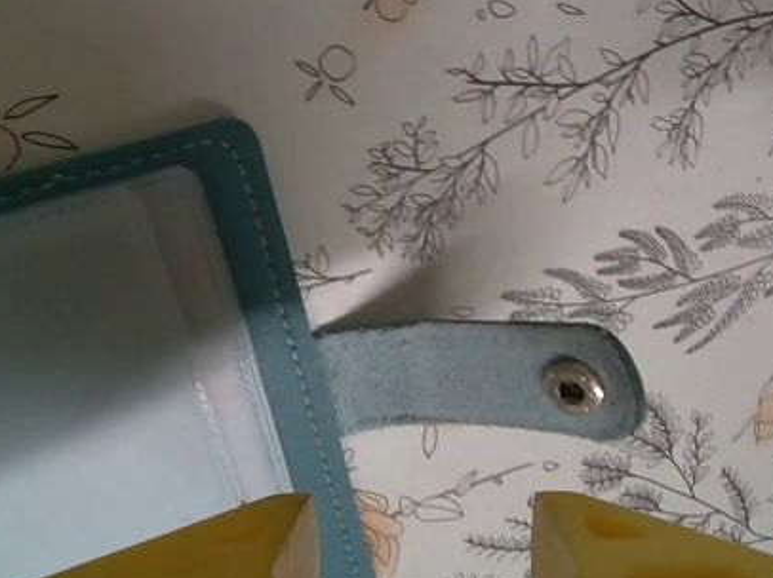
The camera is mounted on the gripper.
<question>How far in the gripper's pointing direction does the wallet located at (259, 272) lie beyond the fingertips in inches?</question>
<answer>1.4</answer>
<question>The wallet located at (259, 272) is on the left or the right of the end effector?</question>
<answer>left</answer>
<question>In the gripper's frame of reference, is the wallet located at (259, 272) up or down from the jaws' axis, and how much in inches?</question>
<answer>0.7 up</answer>
